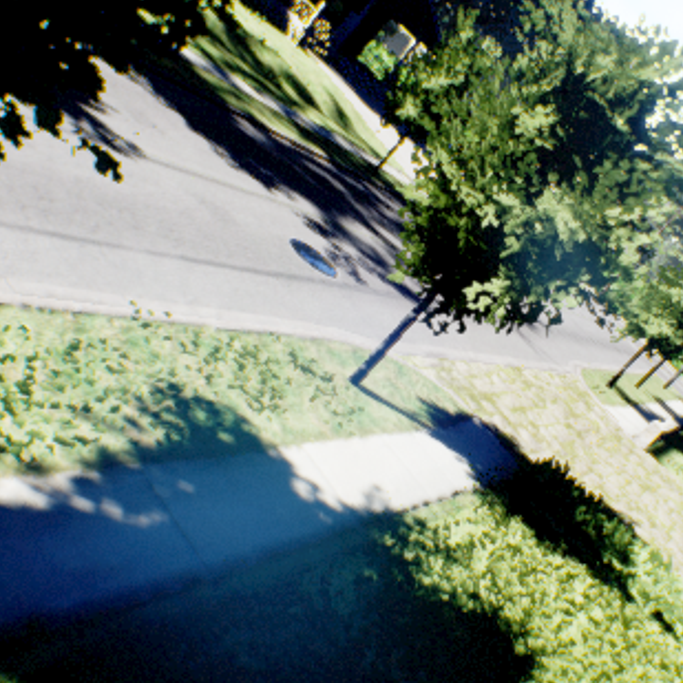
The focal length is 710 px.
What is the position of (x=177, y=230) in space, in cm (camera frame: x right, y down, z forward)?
(-228, -165, 1102)

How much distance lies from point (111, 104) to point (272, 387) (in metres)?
7.27

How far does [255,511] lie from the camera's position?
22.7 ft

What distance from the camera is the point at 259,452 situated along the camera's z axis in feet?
25.3

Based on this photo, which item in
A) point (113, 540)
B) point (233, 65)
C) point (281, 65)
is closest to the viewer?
point (113, 540)

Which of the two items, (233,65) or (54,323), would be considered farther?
(233,65)

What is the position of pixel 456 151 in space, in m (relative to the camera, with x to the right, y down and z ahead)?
(1.42, -2.33, 8.46)

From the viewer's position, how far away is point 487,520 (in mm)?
9726

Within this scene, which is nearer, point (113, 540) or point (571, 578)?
point (113, 540)

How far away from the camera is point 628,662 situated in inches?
337

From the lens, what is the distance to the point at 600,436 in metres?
18.3

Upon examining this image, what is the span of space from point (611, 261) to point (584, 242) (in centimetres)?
44

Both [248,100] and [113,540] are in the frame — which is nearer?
[113,540]

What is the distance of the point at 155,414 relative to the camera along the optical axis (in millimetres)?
7097

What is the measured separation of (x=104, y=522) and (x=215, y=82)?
1650 cm

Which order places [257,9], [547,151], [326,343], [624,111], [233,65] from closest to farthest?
1. [624,111]
2. [547,151]
3. [326,343]
4. [233,65]
5. [257,9]

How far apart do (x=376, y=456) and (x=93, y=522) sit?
4.18 metres

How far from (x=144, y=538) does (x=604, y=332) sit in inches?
1430

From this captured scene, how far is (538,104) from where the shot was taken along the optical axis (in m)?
8.53

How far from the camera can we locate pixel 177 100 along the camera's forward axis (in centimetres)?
1654

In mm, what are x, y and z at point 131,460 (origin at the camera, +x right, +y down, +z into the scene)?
(-1679, 982, 6462)

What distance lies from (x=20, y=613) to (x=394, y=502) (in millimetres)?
4567

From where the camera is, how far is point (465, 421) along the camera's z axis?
12.3m
